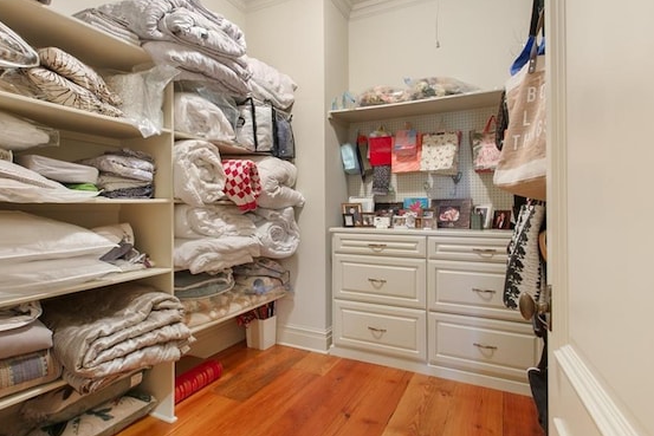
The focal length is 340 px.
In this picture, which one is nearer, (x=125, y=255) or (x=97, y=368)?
(x=97, y=368)

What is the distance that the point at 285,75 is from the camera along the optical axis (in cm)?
251

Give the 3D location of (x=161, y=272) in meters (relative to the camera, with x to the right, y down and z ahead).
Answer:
(-0.77, 0.25, 1.58)

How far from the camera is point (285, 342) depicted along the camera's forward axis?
2.53m

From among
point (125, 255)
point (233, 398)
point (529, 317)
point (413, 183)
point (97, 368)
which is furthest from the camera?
point (413, 183)

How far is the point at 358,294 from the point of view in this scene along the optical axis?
90.5 inches

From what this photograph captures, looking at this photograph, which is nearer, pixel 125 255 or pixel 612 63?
pixel 612 63

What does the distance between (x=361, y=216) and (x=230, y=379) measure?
53.6 inches

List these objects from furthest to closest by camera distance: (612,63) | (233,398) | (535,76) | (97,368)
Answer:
1. (233,398)
2. (97,368)
3. (535,76)
4. (612,63)

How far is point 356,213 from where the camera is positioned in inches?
98.6

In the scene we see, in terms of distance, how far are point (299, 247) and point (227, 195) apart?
30.3 inches

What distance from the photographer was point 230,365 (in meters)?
2.19

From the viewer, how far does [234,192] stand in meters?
1.91

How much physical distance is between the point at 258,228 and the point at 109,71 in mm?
1116

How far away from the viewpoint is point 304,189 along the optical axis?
8.12ft

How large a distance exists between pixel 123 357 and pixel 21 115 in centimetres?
100

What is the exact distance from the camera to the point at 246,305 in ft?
7.08

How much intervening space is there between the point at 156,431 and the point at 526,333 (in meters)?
1.91

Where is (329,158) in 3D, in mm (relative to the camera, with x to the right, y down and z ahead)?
(17, -424, 2463)

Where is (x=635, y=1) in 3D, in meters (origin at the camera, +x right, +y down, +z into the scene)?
(0.32, -0.23, 0.36)

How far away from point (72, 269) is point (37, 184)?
0.31 meters

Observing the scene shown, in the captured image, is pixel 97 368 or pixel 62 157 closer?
pixel 97 368

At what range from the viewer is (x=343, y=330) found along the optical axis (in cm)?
234
